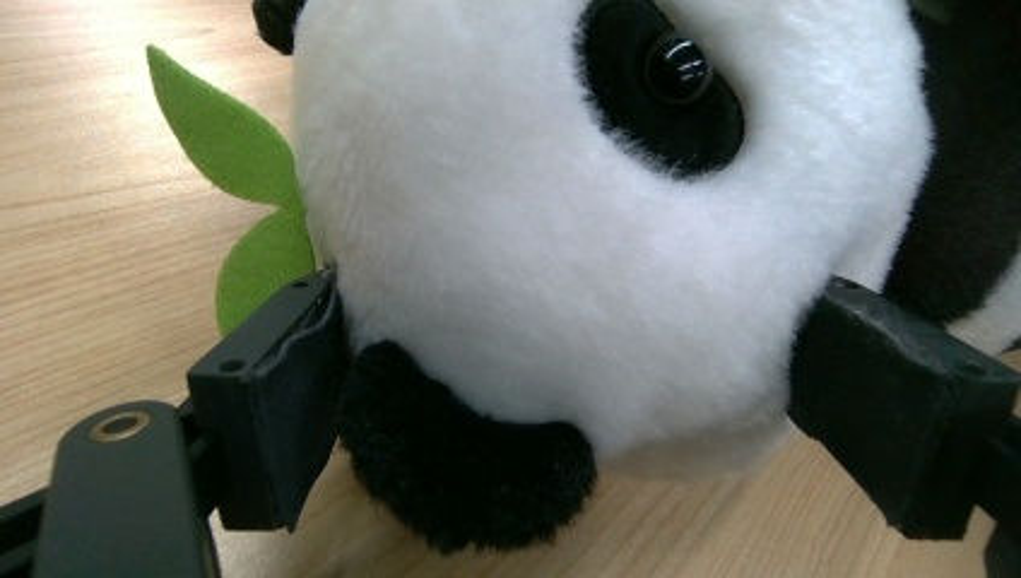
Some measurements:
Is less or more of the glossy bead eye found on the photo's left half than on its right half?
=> less
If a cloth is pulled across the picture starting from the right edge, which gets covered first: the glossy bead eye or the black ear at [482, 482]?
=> the glossy bead eye
